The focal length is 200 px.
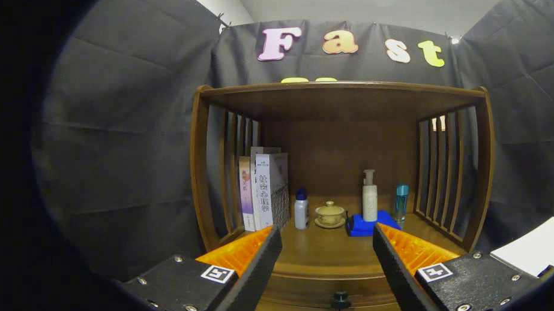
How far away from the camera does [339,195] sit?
59.5 centimetres

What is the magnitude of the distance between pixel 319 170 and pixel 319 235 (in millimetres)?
240

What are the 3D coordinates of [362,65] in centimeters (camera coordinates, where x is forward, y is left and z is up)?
(101.4, -50.5, 64.6)

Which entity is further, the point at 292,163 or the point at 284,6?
the point at 284,6

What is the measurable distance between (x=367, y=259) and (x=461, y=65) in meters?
1.622

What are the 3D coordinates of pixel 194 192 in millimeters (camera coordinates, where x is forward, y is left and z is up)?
(334, 155, -77)

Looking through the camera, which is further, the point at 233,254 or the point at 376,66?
the point at 376,66

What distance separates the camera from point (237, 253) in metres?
0.109

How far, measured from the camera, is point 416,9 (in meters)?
1.285

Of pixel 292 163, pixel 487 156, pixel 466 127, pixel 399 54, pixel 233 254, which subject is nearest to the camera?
pixel 233 254

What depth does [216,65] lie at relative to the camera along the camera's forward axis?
3.619ft

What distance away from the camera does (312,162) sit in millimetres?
617

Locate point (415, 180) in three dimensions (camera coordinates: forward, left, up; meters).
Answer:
(0.525, -0.447, -0.103)

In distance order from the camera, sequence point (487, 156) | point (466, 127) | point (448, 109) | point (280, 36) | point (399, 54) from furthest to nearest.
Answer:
point (280, 36) > point (399, 54) > point (466, 127) > point (448, 109) > point (487, 156)

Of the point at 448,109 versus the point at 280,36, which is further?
the point at 280,36

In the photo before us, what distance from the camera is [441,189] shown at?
36.8 centimetres

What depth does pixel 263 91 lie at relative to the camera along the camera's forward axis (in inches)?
12.01

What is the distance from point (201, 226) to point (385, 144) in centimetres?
56.9

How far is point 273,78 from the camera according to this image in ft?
3.679

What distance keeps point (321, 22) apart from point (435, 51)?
3.040ft

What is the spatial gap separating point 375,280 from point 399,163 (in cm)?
44.1

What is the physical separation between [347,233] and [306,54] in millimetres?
1180

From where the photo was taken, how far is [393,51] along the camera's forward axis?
3.209 feet
